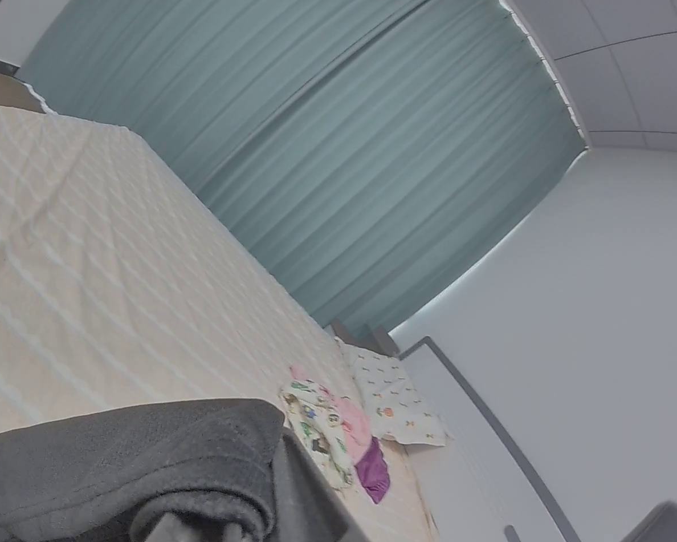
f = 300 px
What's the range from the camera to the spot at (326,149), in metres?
1.74
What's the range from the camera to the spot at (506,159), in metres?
1.99
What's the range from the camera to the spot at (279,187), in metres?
1.76
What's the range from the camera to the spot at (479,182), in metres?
2.01
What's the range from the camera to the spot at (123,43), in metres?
1.26
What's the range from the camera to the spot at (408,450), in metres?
1.32
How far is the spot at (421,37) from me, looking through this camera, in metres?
1.64
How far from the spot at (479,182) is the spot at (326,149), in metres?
1.09
